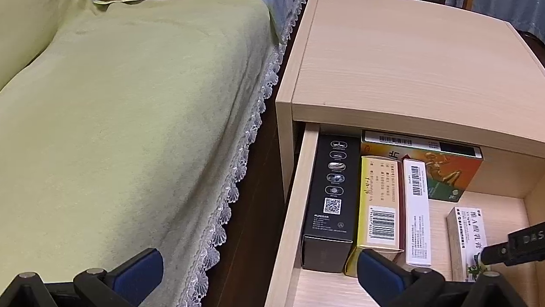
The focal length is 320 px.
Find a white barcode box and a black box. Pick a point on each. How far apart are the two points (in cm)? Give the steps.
White barcode box: at (415, 245), depth ~ 25.7 cm
Black box: at (329, 231), depth ~ 27.1 cm
Gap in the image plane ~ 8.2 cm
Depth gap = 27.1 - 25.7 = 1.4 cm
Straight-line distance = sqrt(gap in the image plane**2 + depth gap**2) = sqrt(8.2**2 + 1.4**2) = 8.3 cm
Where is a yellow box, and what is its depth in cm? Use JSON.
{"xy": [378, 231], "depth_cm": 26.9}
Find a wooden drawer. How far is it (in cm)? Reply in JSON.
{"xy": [518, 191], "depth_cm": 32.5}
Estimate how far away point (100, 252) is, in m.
0.315
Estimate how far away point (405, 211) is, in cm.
28.0
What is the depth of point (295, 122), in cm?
32.6
